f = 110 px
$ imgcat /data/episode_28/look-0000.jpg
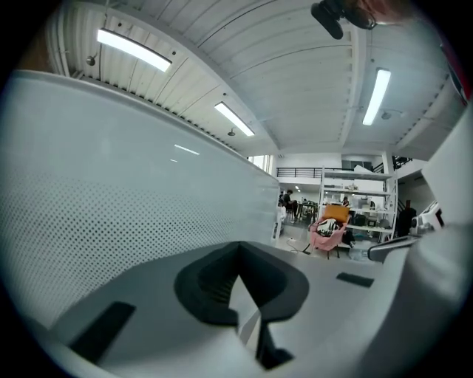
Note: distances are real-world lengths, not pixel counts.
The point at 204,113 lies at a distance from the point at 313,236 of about 3.6 m.
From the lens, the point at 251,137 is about 3.3 m away.
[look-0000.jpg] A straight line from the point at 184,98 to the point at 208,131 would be 1.3 m long.
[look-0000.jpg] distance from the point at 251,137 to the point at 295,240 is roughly 3.2 m
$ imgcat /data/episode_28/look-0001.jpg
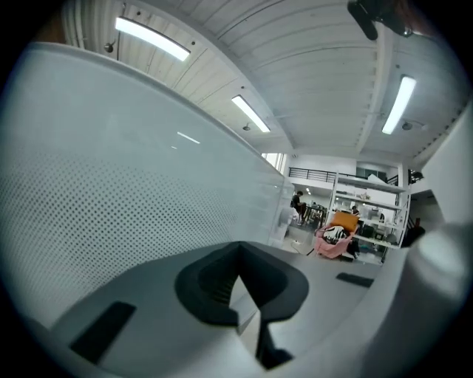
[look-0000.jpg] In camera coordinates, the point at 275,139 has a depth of 3.0 m.
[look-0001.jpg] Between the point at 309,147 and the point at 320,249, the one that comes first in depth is the point at 320,249.
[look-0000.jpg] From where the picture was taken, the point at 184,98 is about 1.8 m away.
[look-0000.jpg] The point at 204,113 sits 2.4 m from the camera.
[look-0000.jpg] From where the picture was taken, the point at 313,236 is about 1.8 m away.
